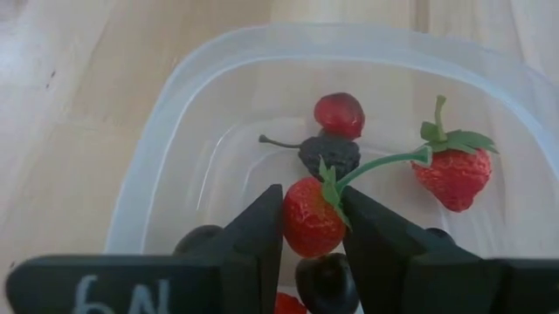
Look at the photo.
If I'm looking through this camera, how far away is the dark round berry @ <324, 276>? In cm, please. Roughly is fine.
About 10 centimetres.

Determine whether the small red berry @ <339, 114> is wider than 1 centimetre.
yes

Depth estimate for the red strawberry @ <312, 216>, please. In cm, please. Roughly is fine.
Close to 9 centimetres.

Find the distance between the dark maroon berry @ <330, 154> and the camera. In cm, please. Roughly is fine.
Maybe 12 centimetres.

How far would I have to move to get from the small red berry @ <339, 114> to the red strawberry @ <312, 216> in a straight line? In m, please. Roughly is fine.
0.05 metres or so.

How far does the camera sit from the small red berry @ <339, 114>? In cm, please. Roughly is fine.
Roughly 13 centimetres.

